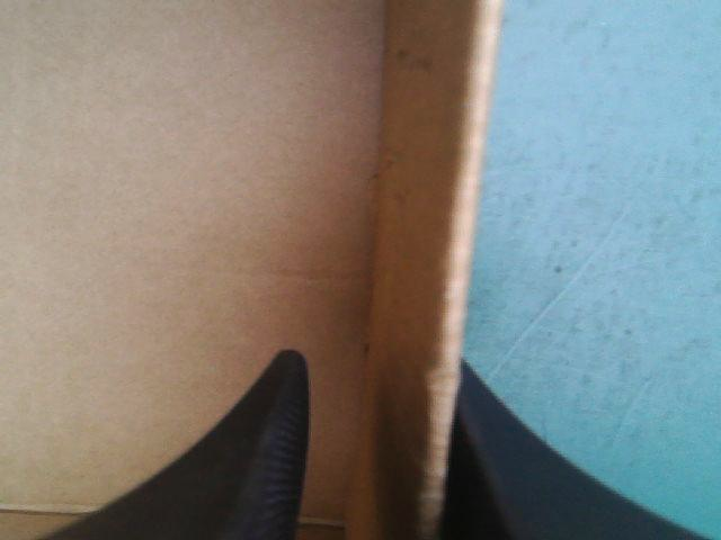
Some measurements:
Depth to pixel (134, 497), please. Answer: ~6.8 cm
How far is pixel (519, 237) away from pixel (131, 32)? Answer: ~13.2 cm
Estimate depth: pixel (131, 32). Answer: ~16.4 cm
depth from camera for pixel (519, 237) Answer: ~17.4 cm
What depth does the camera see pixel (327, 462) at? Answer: ~18.2 cm
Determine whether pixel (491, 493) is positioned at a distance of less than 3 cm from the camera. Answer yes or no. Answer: No
